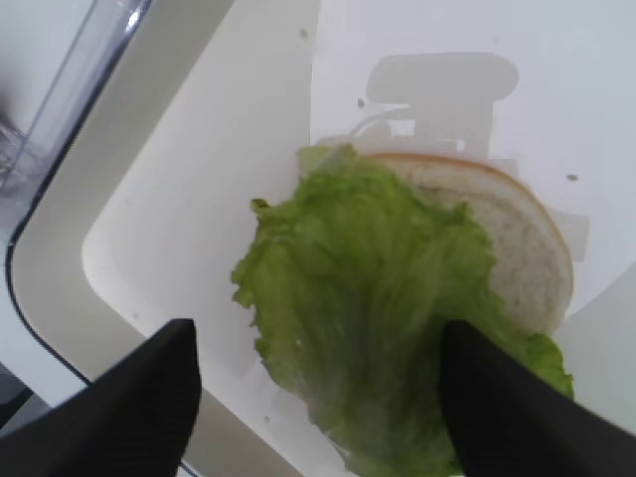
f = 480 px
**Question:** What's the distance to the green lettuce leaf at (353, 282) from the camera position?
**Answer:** around 0.12 meters

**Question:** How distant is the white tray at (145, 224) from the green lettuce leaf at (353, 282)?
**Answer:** around 0.09 meters

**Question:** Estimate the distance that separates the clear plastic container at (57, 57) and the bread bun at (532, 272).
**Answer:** around 0.16 meters

